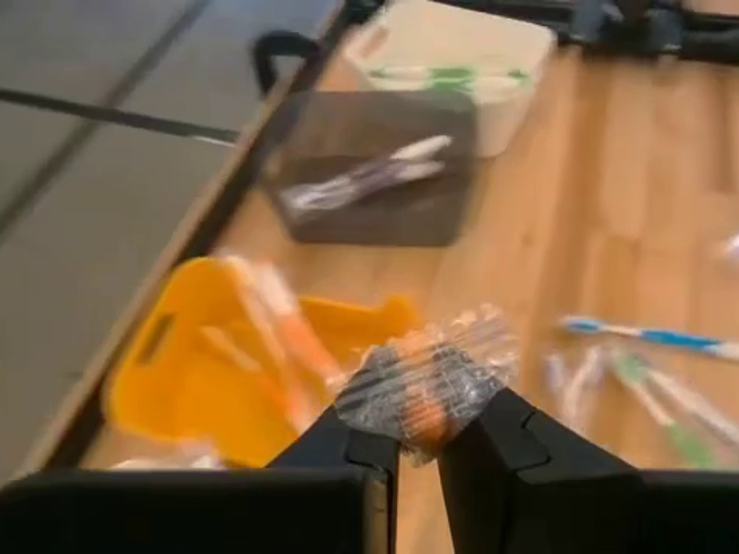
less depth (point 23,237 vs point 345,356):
point 345,356
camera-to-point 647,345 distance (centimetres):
40.6
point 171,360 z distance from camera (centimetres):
39.9
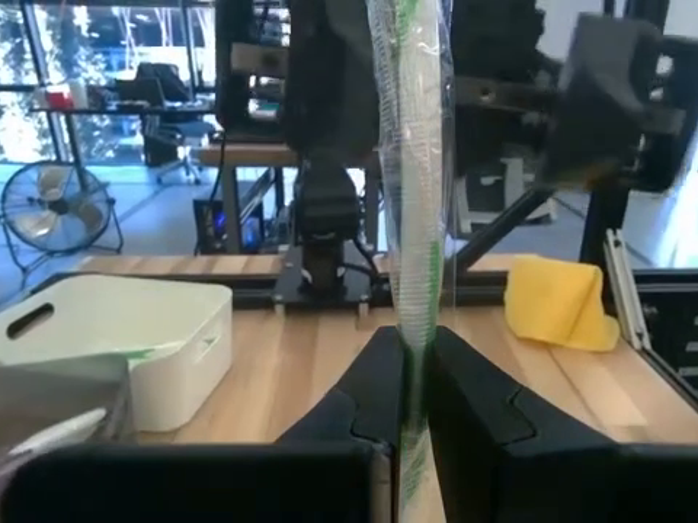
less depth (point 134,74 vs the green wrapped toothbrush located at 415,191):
green wrapped toothbrush located at 415,191
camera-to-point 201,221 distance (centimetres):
244.5
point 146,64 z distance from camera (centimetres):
386.1
